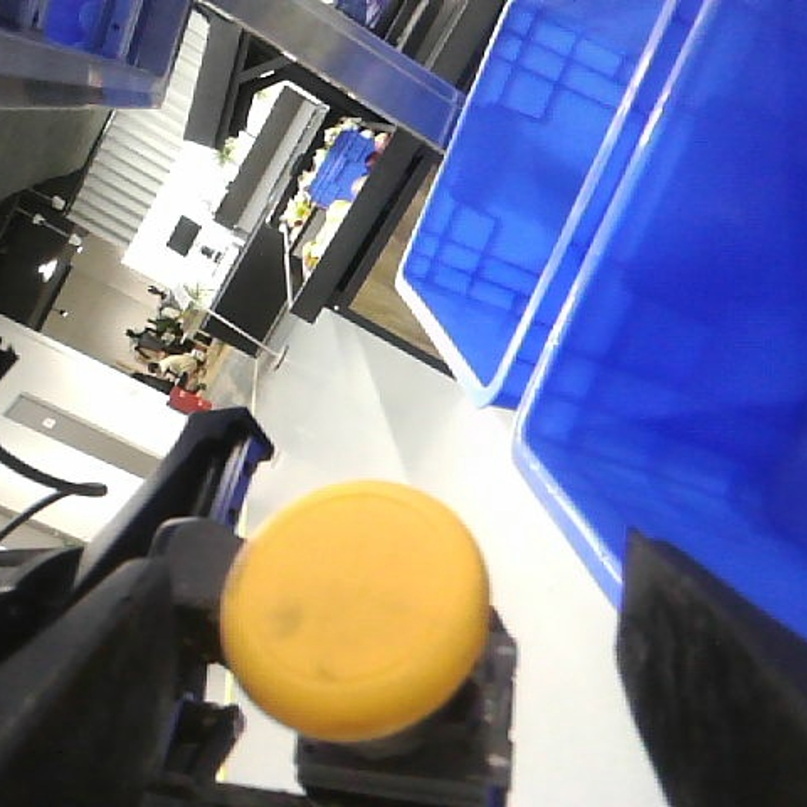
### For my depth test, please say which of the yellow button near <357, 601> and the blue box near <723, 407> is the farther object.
The blue box.

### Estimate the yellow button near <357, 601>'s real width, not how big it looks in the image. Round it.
Just about 4 cm.

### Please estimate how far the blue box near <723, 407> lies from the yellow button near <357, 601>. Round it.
Around 42 cm.

